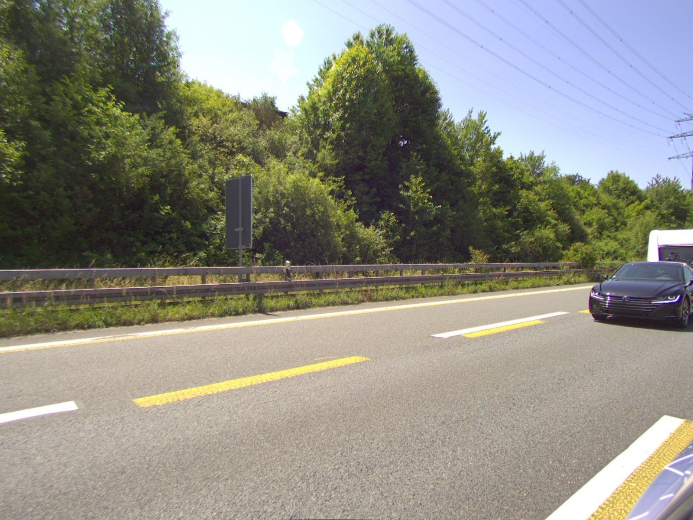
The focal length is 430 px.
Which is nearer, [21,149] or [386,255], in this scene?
[21,149]

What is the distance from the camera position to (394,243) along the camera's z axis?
22316 mm

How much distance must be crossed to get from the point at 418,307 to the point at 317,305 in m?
2.99

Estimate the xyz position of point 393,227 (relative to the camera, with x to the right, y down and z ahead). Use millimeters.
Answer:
(2620, -1742, 24199)

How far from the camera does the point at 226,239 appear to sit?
12.9 m

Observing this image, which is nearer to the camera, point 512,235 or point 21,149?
point 21,149

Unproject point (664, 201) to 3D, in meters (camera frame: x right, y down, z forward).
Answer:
(52.48, -9.33, 72.68)

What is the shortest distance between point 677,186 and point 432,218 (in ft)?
236

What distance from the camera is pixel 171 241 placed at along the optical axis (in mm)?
14895

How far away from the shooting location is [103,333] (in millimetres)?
8102

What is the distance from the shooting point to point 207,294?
10.9 meters

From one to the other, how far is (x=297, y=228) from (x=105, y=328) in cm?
924

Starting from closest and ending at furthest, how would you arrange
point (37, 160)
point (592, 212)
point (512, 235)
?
1. point (37, 160)
2. point (512, 235)
3. point (592, 212)

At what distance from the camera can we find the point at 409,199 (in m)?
24.1

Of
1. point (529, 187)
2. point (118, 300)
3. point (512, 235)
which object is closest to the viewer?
point (118, 300)

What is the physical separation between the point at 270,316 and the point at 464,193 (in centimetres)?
2116

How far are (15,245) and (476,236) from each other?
22119 millimetres

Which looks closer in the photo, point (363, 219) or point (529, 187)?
point (363, 219)

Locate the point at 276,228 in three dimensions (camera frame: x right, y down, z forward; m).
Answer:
(-2.88, -1.24, 17.43)

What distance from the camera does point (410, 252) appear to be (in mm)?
22038

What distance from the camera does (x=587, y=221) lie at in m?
40.0

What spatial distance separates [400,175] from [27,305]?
70.4ft

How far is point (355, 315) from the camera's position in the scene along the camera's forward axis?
36.0 feet
